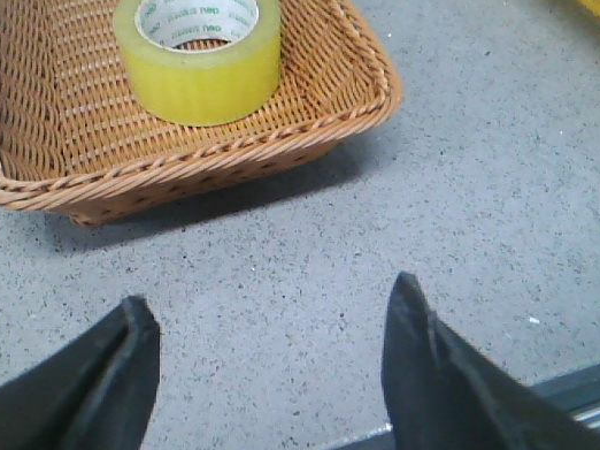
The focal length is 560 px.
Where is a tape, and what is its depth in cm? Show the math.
Location: (214, 85)
Opposite edges: (121, 47), (279, 47)
Apparent span = 279 − 121 = 158 px
Real span ≈ 10.1 cm
Distance = focal length × real span ÷ apparent span = 560 × 10.1 ÷ 158 = 35.8 cm
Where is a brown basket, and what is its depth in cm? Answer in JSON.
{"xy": [66, 143], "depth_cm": 38.5}
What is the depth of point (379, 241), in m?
0.345
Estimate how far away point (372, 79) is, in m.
0.342
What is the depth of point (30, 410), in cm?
7.3
